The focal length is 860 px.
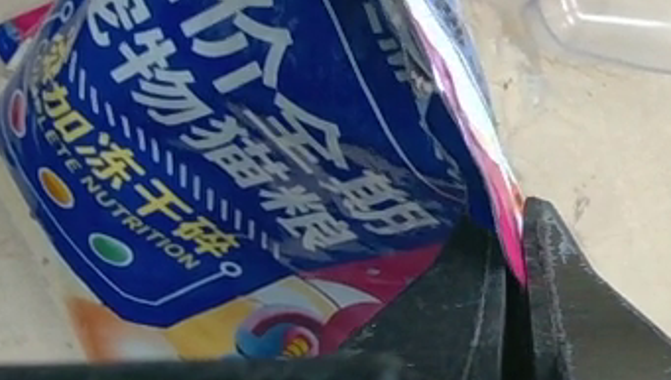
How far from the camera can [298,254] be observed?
18.4cm

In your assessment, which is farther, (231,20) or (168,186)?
(168,186)

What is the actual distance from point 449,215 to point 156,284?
10.3 centimetres

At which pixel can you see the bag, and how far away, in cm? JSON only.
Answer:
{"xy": [229, 103], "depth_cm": 16.9}

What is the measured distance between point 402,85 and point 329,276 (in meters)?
0.060

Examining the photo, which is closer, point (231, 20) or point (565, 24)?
point (231, 20)

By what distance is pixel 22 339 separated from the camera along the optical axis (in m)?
0.381

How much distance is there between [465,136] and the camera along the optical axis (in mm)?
118

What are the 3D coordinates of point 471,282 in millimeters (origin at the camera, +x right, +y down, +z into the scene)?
(17, 11, 105)

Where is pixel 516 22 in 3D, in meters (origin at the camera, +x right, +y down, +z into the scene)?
(0.097, -0.090, 0.450)

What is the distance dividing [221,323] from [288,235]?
0.046 meters

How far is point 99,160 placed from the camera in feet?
0.688

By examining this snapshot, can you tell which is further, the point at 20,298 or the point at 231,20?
the point at 20,298

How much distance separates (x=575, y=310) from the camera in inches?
3.71

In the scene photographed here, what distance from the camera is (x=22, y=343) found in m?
0.381

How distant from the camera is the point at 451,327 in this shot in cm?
9.1

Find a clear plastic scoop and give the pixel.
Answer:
[622,8]

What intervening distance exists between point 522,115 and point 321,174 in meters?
0.306

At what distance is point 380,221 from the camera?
159 millimetres
